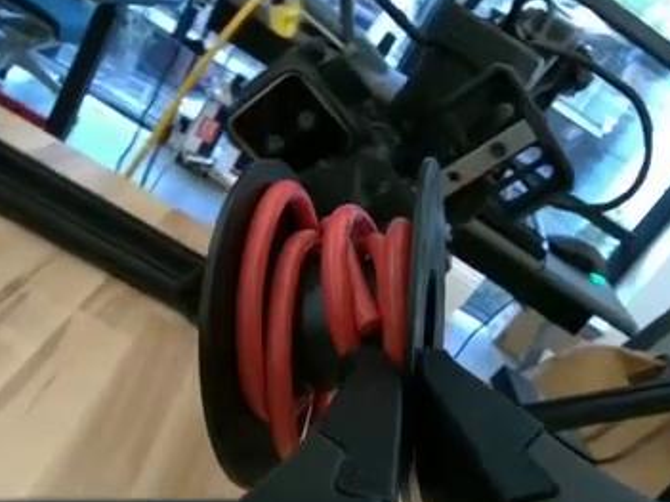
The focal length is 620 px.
**Question:** If you measured straight from pixel column 27, row 258 to pixel column 640, row 281 with a ruler, what would you get? Measure in cm. No need to be exact.
**Answer:** 330 centimetres

**Question:** Pixel column 663, row 105 is less than 600 centimetres from camera, true? Reply YES or NO.
**Answer:** YES

**Question:** Please compare pixel column 65, row 6 and pixel column 163, row 380 and say which is nearer to the camera.
**Answer:** pixel column 163, row 380

**Question:** Is pixel column 640, row 281 less than 100 centimetres out from the lens? Reply YES or NO.
**Answer:** NO

**Question:** Pixel column 512, row 149 is how far from pixel column 163, row 380? Measure in cm. No need to be exact.
**Answer:** 28 centimetres

